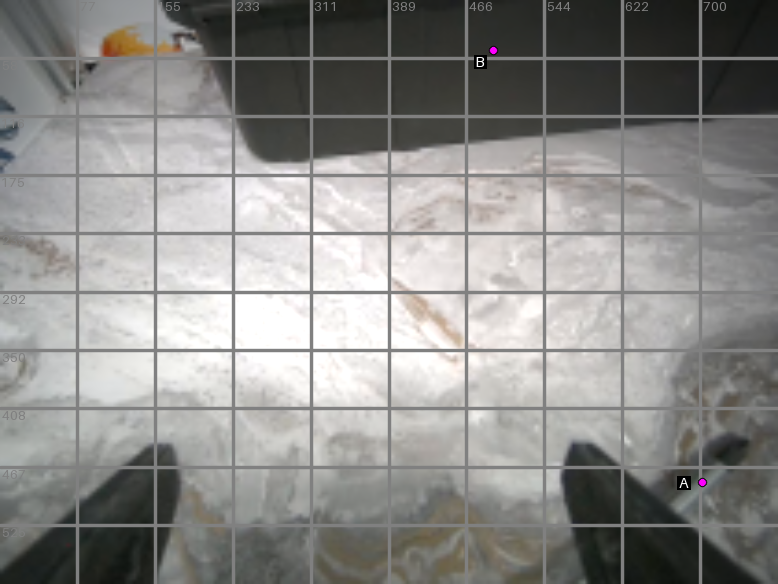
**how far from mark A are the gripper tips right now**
11.6 cm

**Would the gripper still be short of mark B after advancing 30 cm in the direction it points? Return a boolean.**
false

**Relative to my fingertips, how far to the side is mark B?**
5.9 cm to the right

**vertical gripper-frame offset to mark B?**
7.4 cm up

